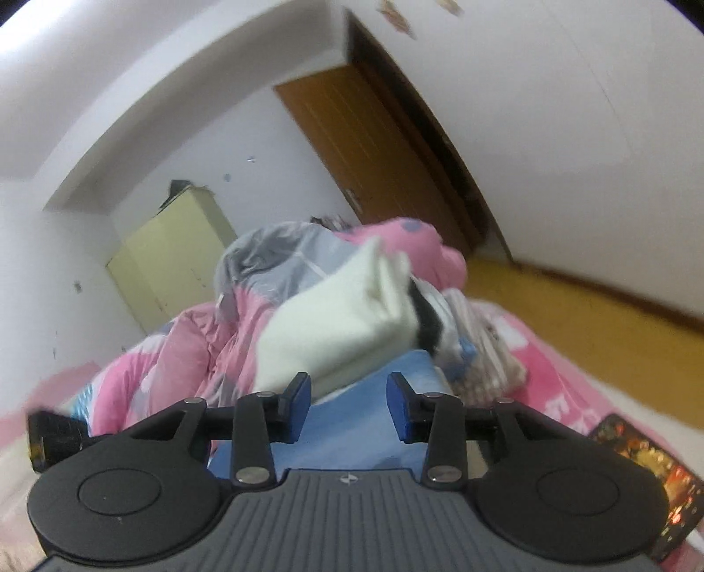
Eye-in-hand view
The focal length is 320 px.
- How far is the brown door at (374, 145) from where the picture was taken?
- approx. 2282 mm
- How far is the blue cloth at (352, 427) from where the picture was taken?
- approx. 243 mm
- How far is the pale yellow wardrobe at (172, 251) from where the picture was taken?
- approx. 2164 mm
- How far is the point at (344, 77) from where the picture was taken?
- approx. 2124 mm
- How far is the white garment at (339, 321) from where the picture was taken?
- approx. 354 mm
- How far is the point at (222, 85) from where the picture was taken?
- approx. 2209 mm
